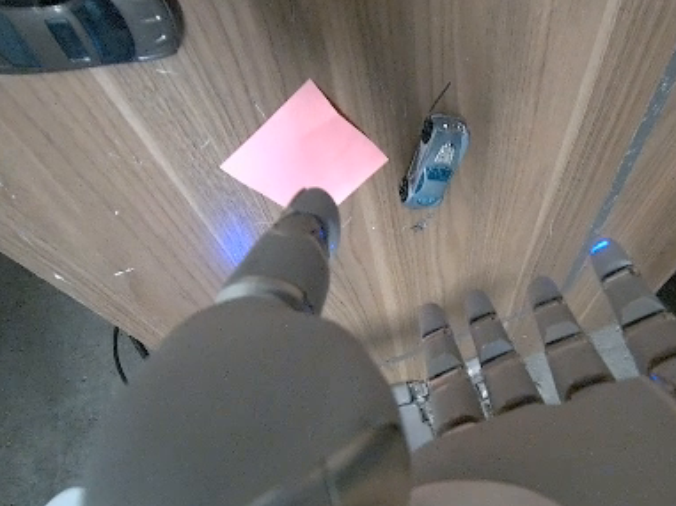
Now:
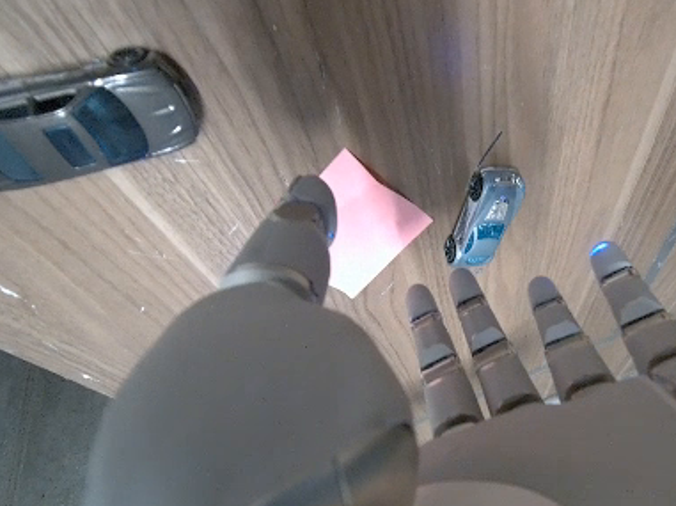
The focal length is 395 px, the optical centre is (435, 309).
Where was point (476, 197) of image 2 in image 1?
[426, 140]
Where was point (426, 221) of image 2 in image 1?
[382, 159]
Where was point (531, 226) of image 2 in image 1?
[478, 177]
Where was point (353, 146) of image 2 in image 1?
[318, 78]
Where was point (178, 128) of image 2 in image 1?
[163, 37]
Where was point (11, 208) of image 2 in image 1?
[2, 95]
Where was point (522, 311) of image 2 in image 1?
[474, 262]
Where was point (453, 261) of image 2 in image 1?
[405, 200]
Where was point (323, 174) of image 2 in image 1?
[291, 101]
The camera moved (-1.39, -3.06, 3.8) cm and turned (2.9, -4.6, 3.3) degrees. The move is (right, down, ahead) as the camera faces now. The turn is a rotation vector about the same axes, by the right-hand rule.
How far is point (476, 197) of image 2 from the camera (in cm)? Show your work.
Match in image 1: (426, 140)
Lens distortion: small, but non-square pixels can throw off triangulation
Estimated depth ~ 23.3 cm
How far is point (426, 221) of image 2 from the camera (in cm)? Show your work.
Match in image 1: (382, 159)
Lens distortion: small, but non-square pixels can throw off triangulation
Estimated depth ~ 24.8 cm
